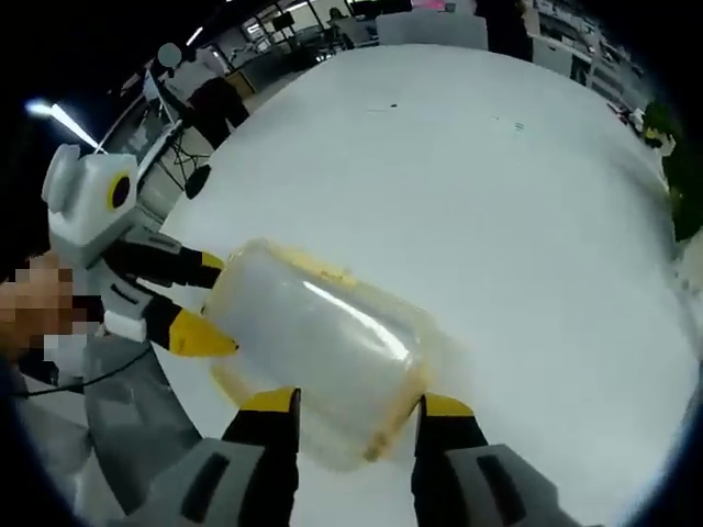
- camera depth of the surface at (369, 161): 0.27 metres
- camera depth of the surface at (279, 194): 0.30 metres
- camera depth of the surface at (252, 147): 0.41 metres
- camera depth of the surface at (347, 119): 0.33 metres
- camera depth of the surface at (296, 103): 0.44 metres
